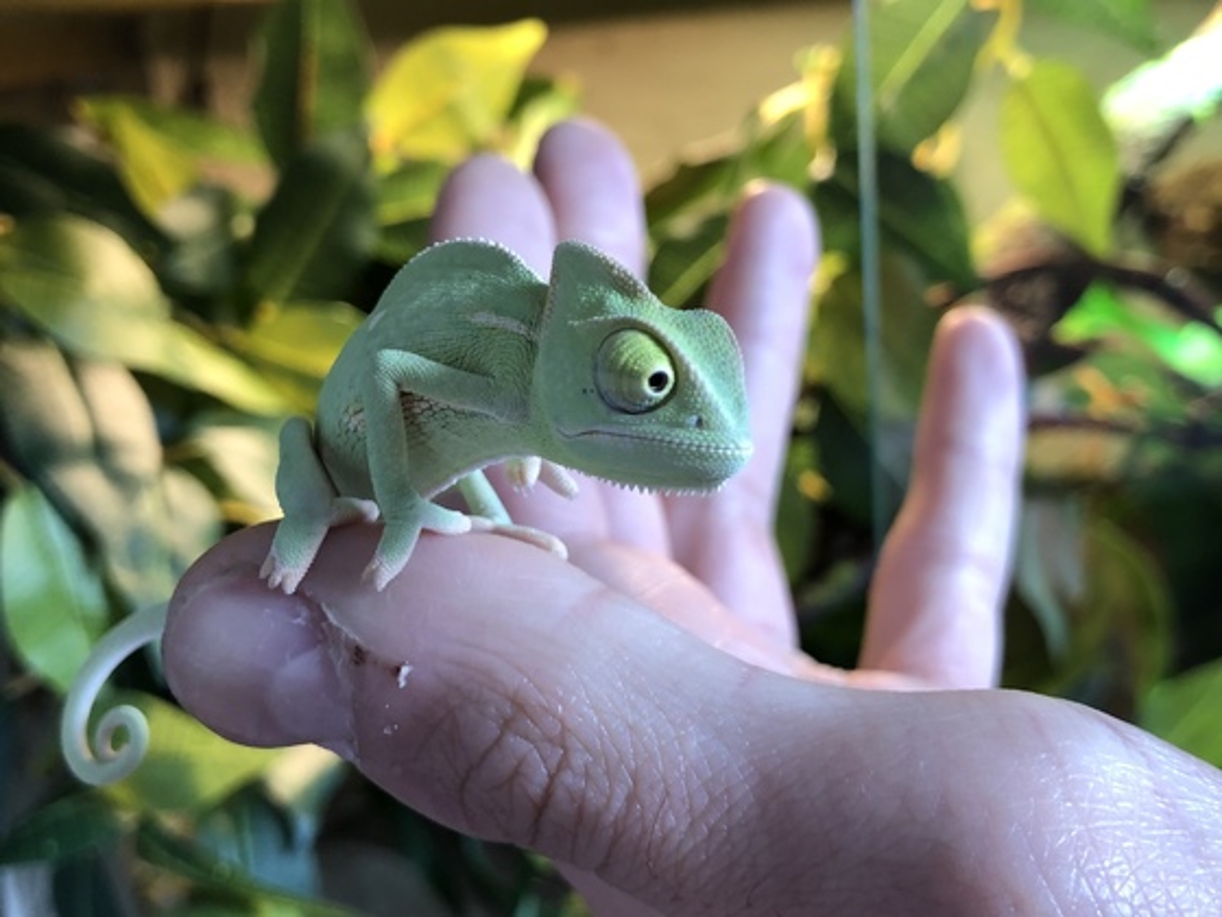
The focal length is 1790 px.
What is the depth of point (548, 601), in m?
0.169
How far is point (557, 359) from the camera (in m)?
0.165
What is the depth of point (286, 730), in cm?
17.4
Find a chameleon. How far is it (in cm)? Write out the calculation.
Position in the image: (474, 415)
Endpoints: (68, 697), (703, 311)
Apparent size = sqrt((703 - 68)**2 + (697 - 311)**2) = 743 px
Actual size ~ 7.2 cm
Distance = focal length * actual size / apparent size = 1790 * 7.2 / 743 = 17.3 cm
